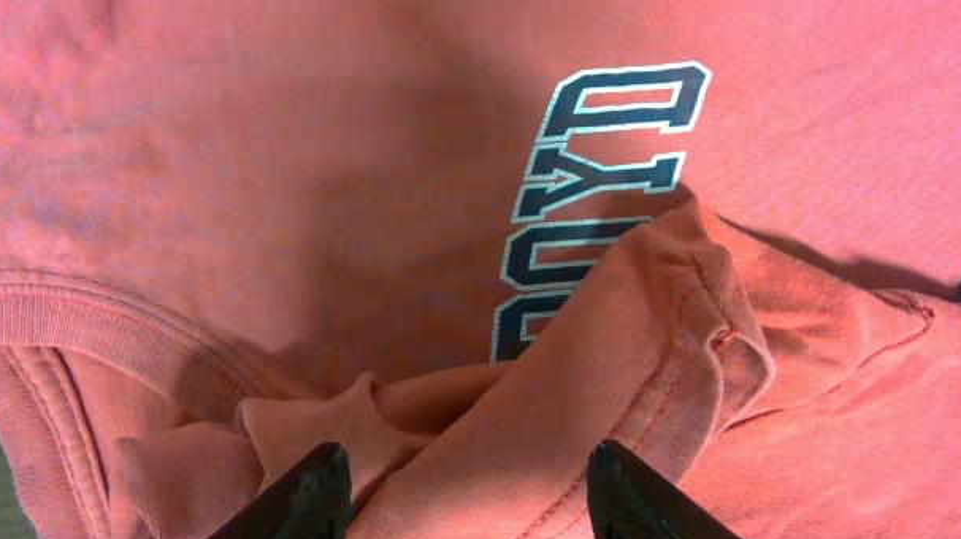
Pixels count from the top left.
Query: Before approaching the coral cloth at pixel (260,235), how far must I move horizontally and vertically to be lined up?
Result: left: 0.058 metres, up: 0.022 metres
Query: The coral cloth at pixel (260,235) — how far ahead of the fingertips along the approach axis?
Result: 0.064 metres
